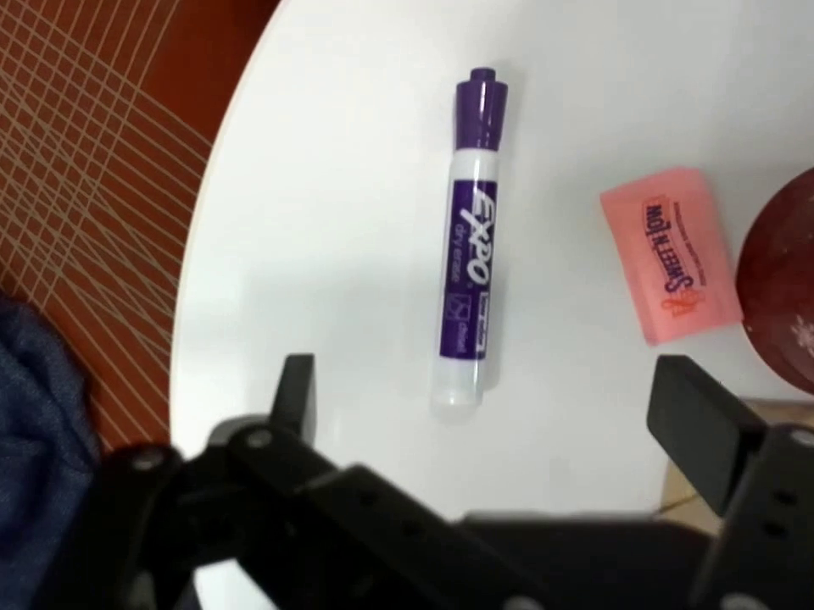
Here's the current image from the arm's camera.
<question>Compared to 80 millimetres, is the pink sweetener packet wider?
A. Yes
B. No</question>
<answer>B.</answer>
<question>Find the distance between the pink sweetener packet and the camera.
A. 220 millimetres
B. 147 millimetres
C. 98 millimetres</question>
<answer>A.</answer>
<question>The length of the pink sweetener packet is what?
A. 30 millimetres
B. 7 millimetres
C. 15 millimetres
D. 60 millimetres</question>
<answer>D.</answer>
